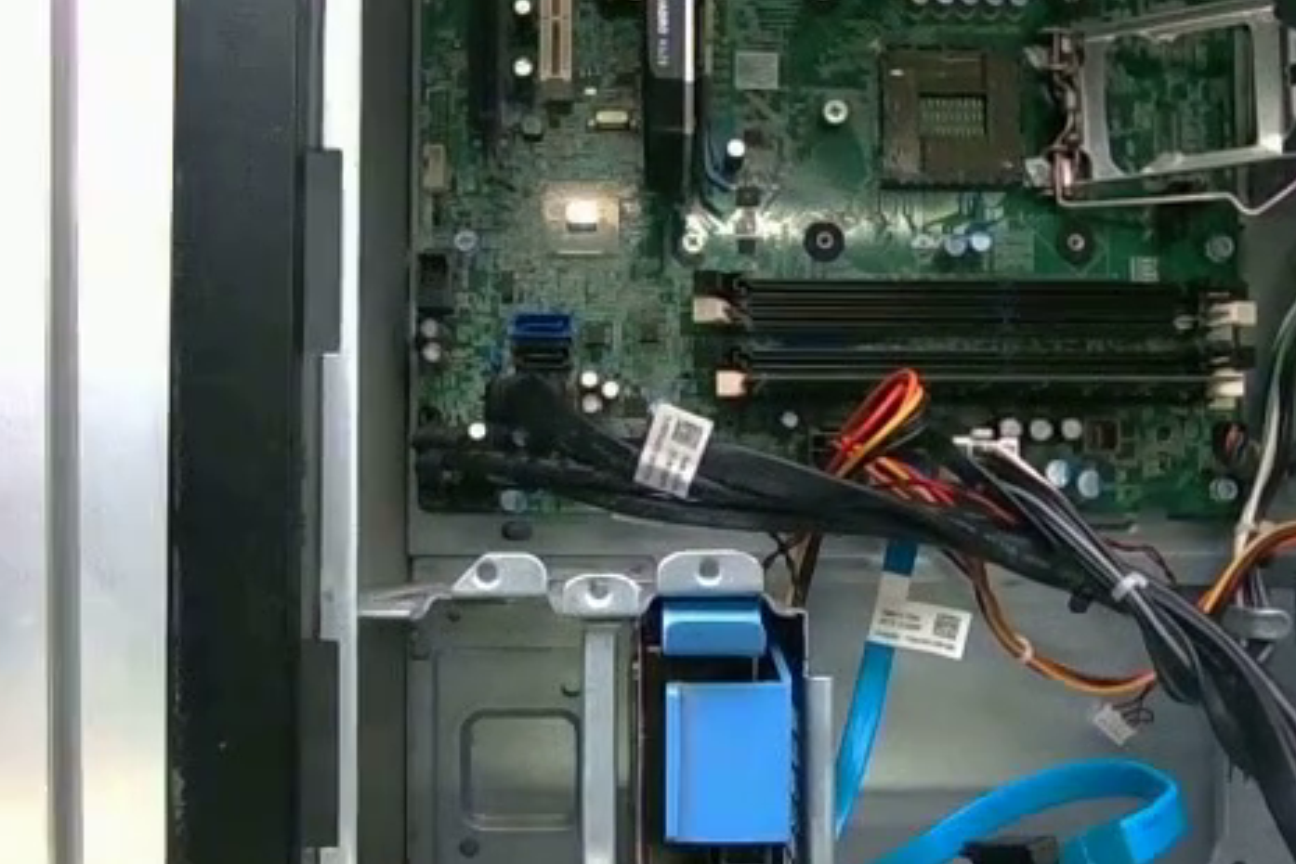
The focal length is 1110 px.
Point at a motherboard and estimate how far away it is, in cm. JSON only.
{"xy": [784, 132], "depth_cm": 32.7}
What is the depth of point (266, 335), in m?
0.166
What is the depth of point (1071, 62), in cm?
32.5
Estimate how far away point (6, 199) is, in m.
0.340
